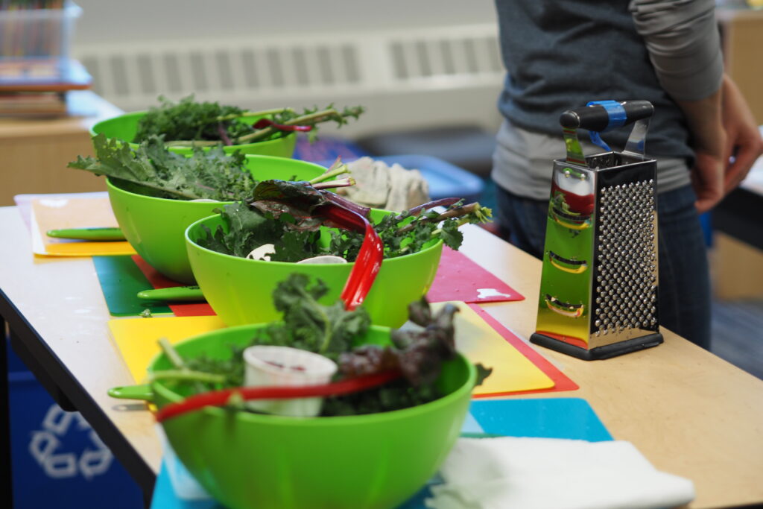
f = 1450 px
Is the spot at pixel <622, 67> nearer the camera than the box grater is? no
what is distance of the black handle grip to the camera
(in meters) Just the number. 1.38
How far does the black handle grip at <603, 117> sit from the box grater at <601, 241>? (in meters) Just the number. 0.12
